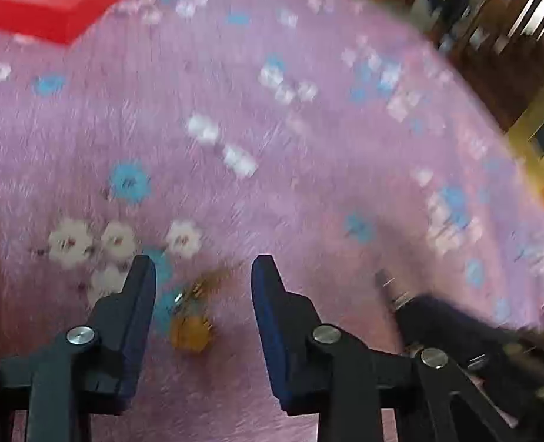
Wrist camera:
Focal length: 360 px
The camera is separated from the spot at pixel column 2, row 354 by 12 cm.
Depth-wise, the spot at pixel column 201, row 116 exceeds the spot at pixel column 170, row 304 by 8 cm.
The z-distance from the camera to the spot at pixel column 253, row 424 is 15 cm.
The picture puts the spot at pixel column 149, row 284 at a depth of 10 cm.
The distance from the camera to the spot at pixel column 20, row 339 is 13 cm.
